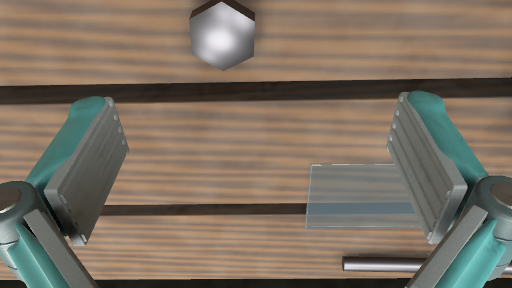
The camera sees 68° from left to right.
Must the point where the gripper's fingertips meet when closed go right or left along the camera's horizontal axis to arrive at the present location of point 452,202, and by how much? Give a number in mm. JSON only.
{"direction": "right", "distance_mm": 50}

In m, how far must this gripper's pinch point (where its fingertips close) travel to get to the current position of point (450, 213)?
0.068

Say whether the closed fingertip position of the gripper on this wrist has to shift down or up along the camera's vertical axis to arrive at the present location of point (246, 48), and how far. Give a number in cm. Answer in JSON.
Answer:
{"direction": "up", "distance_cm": 5.9}

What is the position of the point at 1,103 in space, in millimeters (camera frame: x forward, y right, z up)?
(327, -220, 35)

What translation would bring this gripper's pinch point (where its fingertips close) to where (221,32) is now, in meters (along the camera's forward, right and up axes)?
(0.122, -0.023, 0.068)

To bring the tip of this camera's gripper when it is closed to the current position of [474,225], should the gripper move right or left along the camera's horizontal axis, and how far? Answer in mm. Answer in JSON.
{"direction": "right", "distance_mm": 49}

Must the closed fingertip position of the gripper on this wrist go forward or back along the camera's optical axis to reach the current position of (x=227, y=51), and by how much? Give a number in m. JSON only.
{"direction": "forward", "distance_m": 0.131}

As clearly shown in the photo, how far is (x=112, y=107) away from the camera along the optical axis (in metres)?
0.128

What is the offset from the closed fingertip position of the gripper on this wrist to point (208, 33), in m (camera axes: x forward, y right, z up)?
(0.123, -0.032, 0.067)

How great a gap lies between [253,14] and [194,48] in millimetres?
48

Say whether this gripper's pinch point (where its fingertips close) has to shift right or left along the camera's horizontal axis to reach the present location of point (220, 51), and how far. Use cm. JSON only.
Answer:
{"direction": "left", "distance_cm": 2.5}

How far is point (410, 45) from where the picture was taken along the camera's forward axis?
287 millimetres

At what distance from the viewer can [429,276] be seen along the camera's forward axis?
7.5 centimetres

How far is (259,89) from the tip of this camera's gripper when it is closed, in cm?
20.2

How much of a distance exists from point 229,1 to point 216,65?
4.6 centimetres

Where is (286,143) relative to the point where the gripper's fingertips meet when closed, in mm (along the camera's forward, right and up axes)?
(214, 28, -8)

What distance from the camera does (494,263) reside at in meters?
0.085

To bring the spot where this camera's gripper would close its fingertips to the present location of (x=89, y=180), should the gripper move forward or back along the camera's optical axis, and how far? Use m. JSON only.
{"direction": "back", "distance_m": 0.024}

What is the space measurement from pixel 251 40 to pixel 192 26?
0.042m

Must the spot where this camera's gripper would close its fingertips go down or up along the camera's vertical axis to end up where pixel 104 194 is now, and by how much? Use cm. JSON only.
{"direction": "down", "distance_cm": 2.4}
